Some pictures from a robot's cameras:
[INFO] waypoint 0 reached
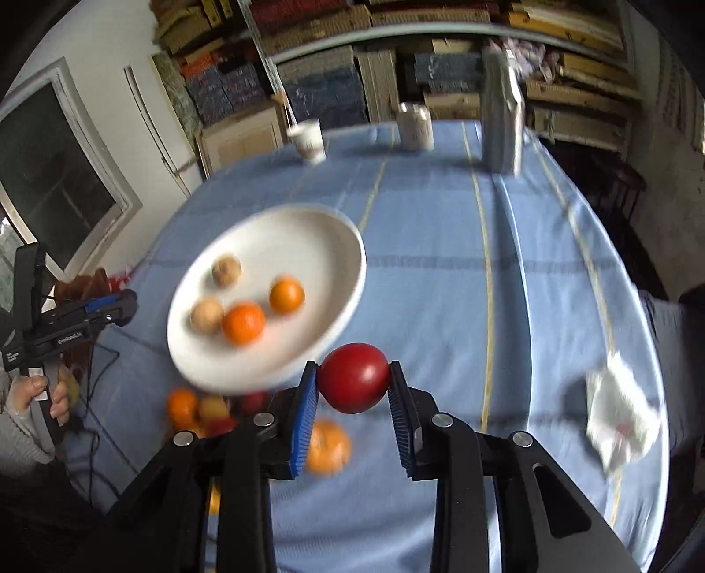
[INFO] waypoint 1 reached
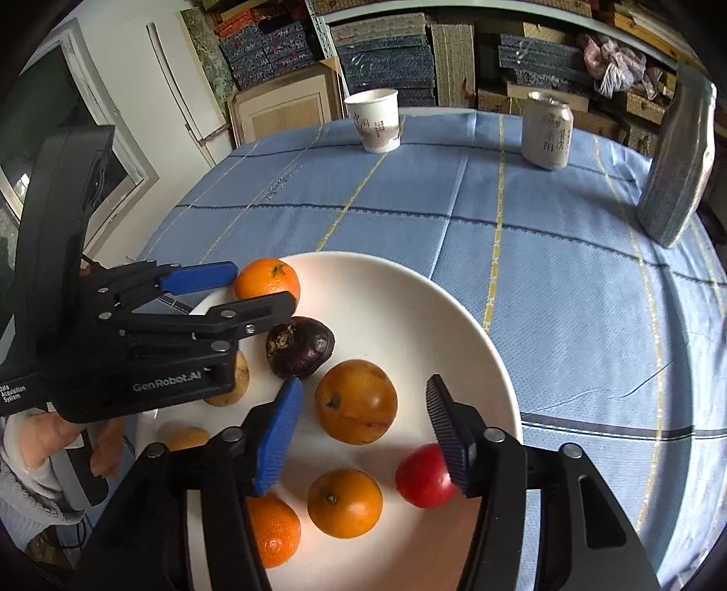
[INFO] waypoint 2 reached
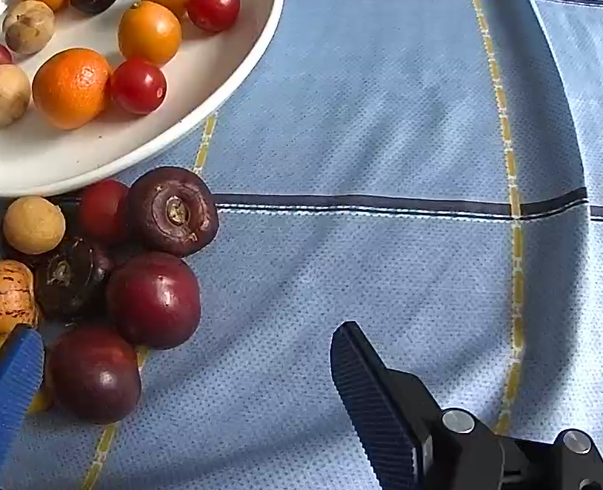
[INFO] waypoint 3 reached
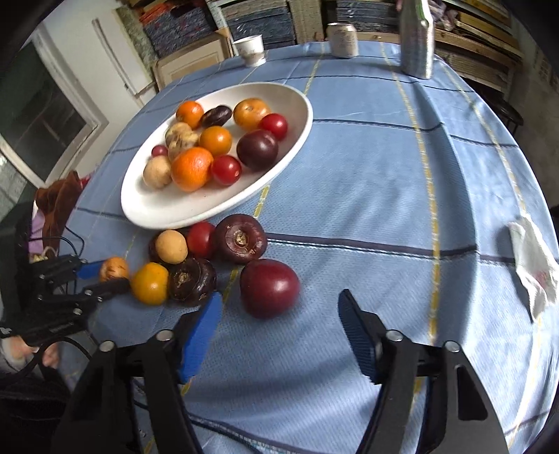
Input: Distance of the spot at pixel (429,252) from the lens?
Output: 139 mm
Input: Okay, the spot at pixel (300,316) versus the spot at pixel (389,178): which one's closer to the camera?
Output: the spot at pixel (300,316)
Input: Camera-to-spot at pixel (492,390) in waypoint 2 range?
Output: 165 mm
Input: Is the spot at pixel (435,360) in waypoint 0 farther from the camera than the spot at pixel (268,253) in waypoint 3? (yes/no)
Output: yes
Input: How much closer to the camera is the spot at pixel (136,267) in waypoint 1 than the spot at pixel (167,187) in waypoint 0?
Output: 1070 mm
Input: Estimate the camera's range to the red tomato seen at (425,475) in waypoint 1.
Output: 108 mm
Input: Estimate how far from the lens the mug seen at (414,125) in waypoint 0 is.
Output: 412 mm
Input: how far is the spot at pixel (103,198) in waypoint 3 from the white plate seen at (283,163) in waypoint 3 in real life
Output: 368 mm
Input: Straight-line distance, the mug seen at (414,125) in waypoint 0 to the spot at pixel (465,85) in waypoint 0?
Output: 917 mm
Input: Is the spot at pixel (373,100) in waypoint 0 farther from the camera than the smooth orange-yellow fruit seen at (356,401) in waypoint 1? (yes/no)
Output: yes
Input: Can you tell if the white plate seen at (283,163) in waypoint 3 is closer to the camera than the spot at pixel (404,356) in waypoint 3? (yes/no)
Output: no
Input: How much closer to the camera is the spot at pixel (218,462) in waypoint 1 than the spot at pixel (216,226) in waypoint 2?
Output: 144 mm
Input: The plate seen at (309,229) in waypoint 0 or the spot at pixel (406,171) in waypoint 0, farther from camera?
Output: the spot at pixel (406,171) in waypoint 0
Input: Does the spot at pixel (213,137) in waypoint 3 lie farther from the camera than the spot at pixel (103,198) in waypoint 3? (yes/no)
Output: no
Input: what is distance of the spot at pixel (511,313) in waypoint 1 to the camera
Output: 180 mm
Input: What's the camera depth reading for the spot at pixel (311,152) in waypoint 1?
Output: 407 mm
